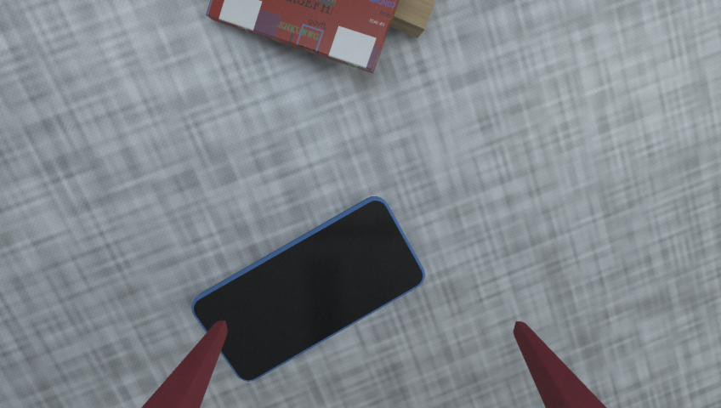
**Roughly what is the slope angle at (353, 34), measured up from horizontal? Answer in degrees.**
15 degrees.

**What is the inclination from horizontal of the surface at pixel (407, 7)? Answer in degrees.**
0 degrees.

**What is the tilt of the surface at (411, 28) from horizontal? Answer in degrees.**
89 degrees.

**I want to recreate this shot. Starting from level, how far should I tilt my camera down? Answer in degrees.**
80 degrees.

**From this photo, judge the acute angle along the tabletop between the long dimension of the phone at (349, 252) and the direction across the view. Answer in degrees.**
29 degrees.

